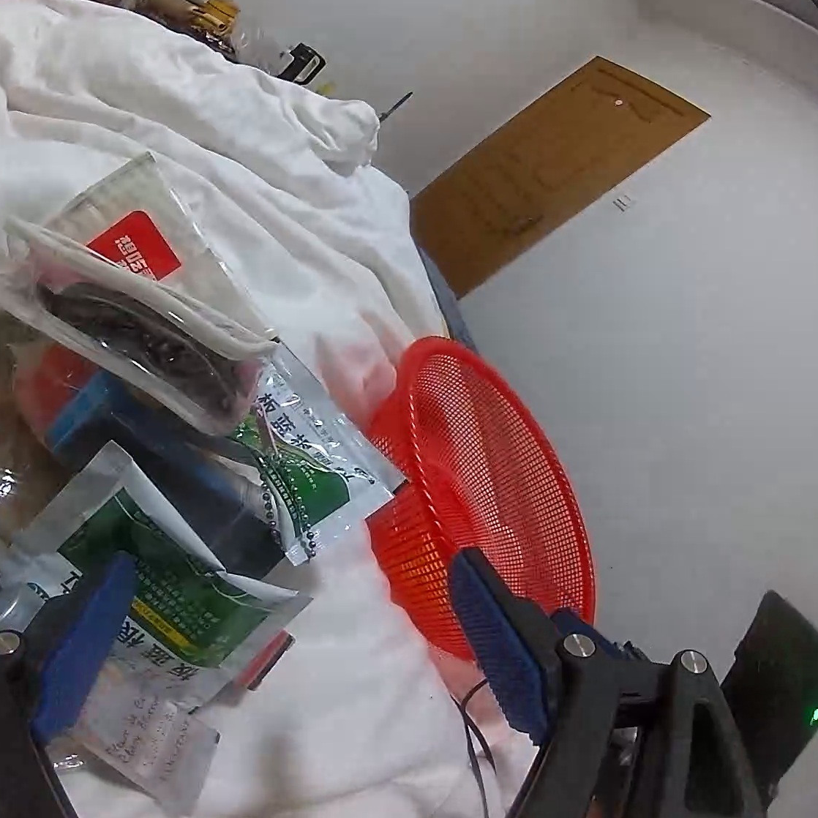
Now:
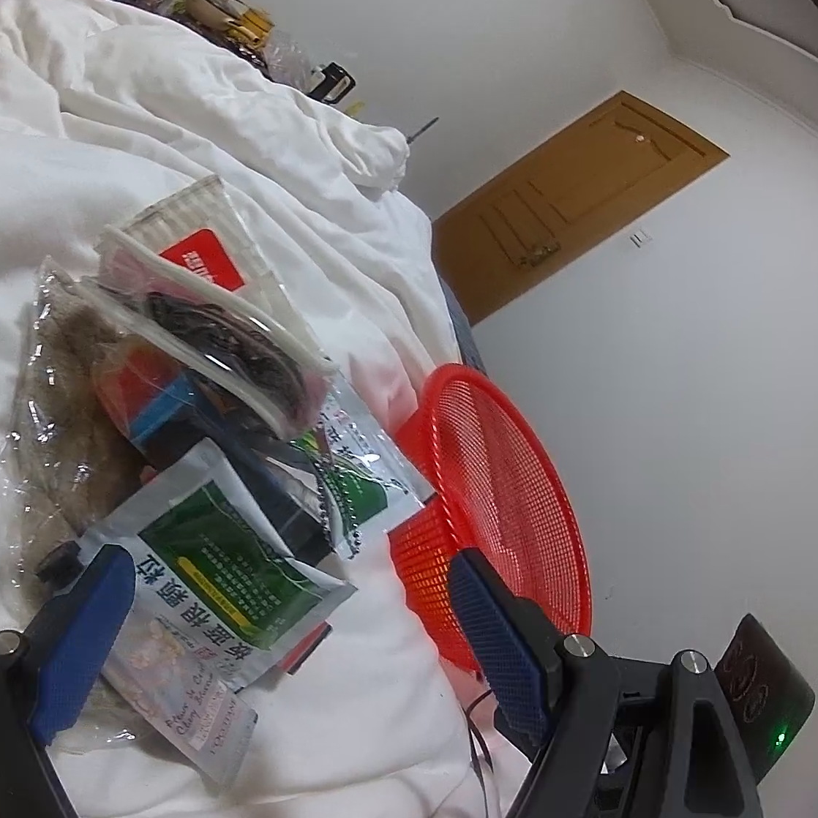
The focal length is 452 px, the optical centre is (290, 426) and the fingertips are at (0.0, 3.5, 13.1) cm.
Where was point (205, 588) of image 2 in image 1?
[136, 606]
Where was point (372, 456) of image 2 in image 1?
[331, 444]
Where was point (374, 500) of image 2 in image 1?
[331, 494]
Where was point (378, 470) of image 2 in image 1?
[339, 459]
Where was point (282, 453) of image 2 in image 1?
[223, 449]
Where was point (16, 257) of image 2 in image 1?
out of view
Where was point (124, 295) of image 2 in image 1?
[25, 291]
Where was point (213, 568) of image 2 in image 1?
[141, 584]
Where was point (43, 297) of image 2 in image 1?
out of view
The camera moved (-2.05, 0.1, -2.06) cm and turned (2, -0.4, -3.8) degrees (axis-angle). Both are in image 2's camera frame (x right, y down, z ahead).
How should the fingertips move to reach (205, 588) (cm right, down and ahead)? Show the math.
Same point in image 1: (136, 606)
Lens distortion: too large to triangulate
Depth: about 14.0 cm
Right of the camera: about -2.8 cm
Down from the camera: about 5.3 cm
Offset = (right, down, depth) - fingertips = (-2.8, 5.3, 14.0) - (0.0, 3.5, 13.1) = (-2.8, 1.8, 0.9) cm
Between the fingers? no
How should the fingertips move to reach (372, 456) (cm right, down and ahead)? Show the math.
Same point in image 1: (331, 444)
Lens distortion: small
Corrected for the turn = (331, 444) rotated by (-2, 0.4, 3.8) degrees = (332, 463)
Shift in x = 332 - 372 = -40 px
Pixels from centre = 332 - 290 = 42 px
Depth = (focal length * move right - pixels from centre * move ahead) / shift = (452 * (-2.05) - 42 * (-2.06)) / (-40) = (-926.6 - (-86.52)) / (-40) = -840.08 / (-40) = 21.0 cm
Right of the camera = (x - centre x) * depth / focal length = (372 - 290) * 21.0 / 452 = 3.8 cm
Down from the camera = (y - centre y) * depth / focal length = (456 - 426) * 21.0 / 452 = 1.4 cm
Offset = (right, down, depth) - fingertips = (3.8, 1.4, 21.0) - (0.0, 3.5, 13.1) = (3.8, -2.1, 7.9) cm
Between the fingers? no
